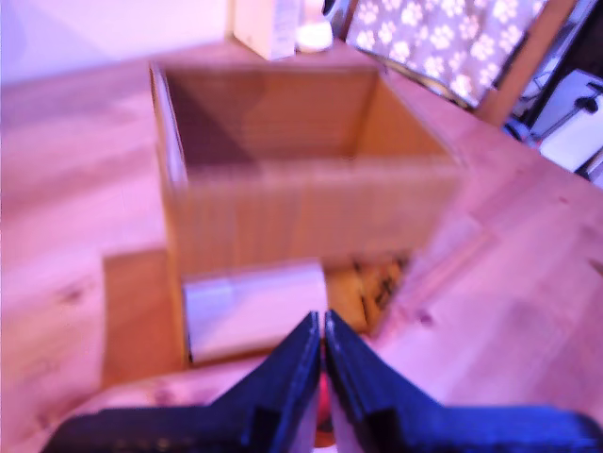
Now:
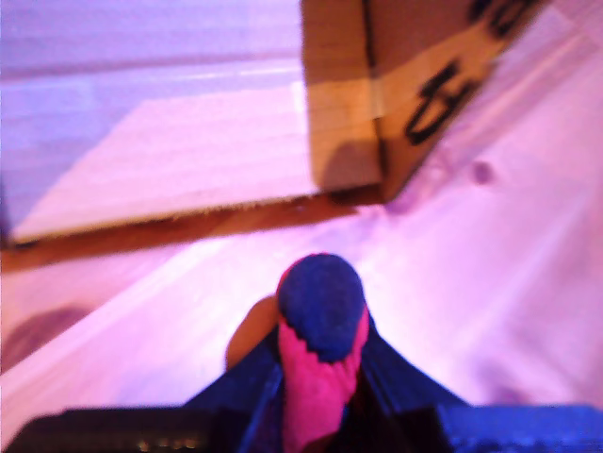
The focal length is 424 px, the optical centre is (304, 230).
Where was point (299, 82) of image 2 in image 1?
[322, 281]
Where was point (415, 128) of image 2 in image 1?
[380, 302]
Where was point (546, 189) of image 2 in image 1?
[466, 329]
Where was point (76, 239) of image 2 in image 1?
[217, 363]
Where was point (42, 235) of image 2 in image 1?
[206, 361]
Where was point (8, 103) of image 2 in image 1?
[196, 300]
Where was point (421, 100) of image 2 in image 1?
[380, 289]
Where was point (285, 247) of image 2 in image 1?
hidden
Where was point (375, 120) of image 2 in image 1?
[361, 297]
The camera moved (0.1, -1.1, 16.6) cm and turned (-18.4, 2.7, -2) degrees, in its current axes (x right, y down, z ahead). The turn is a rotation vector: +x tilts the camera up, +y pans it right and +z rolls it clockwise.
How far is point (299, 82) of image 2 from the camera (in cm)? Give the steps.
Match in image 1: (322, 281)
Lens distortion: small
Corrected for the turn = (322, 281) rotated by (18.4, -2.7, 2) degrees = (303, 144)
Shift in y = 144 − 82 = 62 px
Pixels from centre = 144 − 230 = -86 px
Depth = (focal length × move down − pixels from centre × move ahead) / shift = (424 × (-1.1) − (-86) × 16.6) / 62 = (-466.4 − (-1427.6)) / 62 = 961.2 / 62 = 15.5 cm
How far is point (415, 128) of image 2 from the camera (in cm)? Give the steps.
Match in image 1: (380, 302)
Lens distortion: small
Corrected for the turn = (380, 302) rotated by (18.4, -2.7, 2) degrees = (359, 167)
Shift in x = 359 − 415 = -56 px
Pixels from centre = 359 − 304 = 55 px
Depth = (focal length × move right − pixels from centre × move ahead) / shift = (424 × 0.1 − 55 × 16.6) / (-56) = (42.4 − 913) / (-56) = -870.6 / (-56) = 15.5 cm
